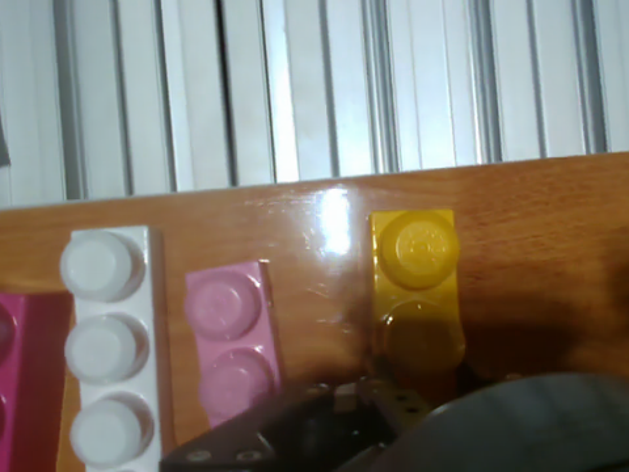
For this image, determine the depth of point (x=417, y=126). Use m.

0.258 metres

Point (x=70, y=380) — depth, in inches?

10.2 inches

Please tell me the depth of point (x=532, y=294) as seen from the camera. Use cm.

25.1 centimetres

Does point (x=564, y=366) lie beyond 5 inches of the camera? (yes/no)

yes

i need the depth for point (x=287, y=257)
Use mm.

256 millimetres

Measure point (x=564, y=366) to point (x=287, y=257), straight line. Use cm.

12.6 centimetres

